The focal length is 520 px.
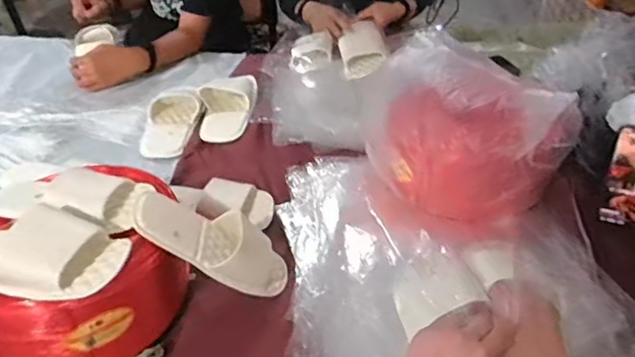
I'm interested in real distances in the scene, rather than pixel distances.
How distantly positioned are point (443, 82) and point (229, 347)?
503 mm

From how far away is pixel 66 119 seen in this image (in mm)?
1156

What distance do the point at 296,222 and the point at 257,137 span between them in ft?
0.892

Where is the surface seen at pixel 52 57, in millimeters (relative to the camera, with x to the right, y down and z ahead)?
(-741, -338, 1474)

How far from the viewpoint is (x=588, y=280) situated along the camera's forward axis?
667 mm

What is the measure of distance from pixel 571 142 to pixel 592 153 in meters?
0.142

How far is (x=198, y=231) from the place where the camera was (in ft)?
2.283

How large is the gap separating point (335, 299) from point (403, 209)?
25.6 centimetres

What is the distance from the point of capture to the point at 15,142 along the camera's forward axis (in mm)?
1097

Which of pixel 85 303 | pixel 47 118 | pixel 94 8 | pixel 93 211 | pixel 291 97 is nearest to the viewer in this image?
pixel 85 303

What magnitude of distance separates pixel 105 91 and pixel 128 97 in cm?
6.0

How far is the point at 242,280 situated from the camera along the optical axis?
682 mm

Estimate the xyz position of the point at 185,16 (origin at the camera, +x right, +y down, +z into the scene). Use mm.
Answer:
(-387, -478, 1536)

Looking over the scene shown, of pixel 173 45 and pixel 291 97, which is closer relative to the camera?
pixel 291 97

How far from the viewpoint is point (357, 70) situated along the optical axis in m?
1.174

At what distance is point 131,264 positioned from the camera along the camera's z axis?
61.9 centimetres

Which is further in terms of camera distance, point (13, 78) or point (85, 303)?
point (13, 78)

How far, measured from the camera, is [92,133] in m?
1.116

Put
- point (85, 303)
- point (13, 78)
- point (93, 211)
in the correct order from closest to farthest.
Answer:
point (85, 303) < point (93, 211) < point (13, 78)

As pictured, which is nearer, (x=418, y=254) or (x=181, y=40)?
(x=418, y=254)

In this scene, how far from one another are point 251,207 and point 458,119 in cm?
36.5

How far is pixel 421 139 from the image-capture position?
779 mm

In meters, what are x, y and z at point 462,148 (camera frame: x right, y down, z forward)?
(0.209, -0.043, 0.740)
